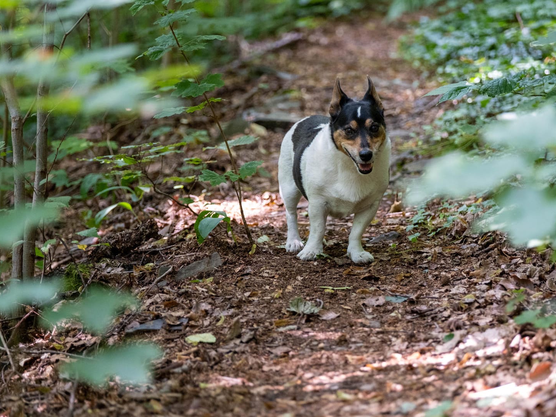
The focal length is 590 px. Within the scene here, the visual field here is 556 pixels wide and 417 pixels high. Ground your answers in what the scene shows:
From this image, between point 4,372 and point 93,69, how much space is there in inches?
81.4

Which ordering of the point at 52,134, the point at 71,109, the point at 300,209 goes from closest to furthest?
the point at 71,109 < the point at 300,209 < the point at 52,134

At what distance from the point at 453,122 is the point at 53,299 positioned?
553 centimetres

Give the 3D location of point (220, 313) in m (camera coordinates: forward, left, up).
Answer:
(4.11, 0.40, -0.73)

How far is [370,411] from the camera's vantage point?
2855 millimetres

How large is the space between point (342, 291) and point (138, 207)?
3261 mm

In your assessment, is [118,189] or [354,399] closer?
[354,399]

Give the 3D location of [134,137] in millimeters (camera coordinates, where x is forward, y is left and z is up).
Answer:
(9460, 2289, 1137)

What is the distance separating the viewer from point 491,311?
3712 mm

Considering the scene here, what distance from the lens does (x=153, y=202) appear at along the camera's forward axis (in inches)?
280

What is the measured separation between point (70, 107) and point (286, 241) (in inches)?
148

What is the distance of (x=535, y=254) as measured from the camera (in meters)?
4.43

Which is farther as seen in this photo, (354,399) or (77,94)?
(354,399)

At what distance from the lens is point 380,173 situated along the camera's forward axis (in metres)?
5.08

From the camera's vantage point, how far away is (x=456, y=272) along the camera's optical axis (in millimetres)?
4579

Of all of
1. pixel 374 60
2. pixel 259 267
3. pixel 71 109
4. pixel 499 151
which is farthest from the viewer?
pixel 374 60

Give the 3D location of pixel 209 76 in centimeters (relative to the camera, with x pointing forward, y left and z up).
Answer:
(462, 54, 103)

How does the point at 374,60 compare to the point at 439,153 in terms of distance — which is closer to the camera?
the point at 439,153

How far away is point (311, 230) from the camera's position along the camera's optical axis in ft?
17.3

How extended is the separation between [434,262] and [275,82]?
7.43 m

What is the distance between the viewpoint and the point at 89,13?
4086mm

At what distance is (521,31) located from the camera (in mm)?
9777

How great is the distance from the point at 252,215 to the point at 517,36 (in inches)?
247
